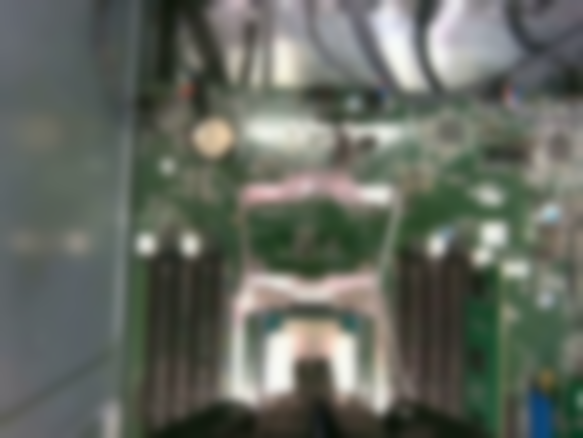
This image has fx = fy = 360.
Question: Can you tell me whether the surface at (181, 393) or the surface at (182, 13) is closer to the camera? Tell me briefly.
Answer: Pretty sure it's the surface at (181, 393).

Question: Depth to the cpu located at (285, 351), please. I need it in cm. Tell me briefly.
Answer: Roughly 17.0cm from the viewpoint.

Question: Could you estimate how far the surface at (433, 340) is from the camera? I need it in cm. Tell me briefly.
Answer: The depth is 17.8cm.

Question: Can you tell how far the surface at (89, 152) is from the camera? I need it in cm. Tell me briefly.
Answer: 14.4cm from the camera.

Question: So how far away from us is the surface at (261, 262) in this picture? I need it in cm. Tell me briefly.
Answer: Somewhere near 18.2cm.

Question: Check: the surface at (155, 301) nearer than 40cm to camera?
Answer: Yes.

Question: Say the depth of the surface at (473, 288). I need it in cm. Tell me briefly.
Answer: It's 17.1cm away.

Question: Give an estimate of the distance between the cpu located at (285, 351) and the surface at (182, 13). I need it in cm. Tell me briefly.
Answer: That's roughly 19.1cm.

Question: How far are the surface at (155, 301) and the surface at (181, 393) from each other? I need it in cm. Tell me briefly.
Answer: It comes to 4.7cm.

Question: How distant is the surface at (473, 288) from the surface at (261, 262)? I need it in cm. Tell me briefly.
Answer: approx 10.3cm

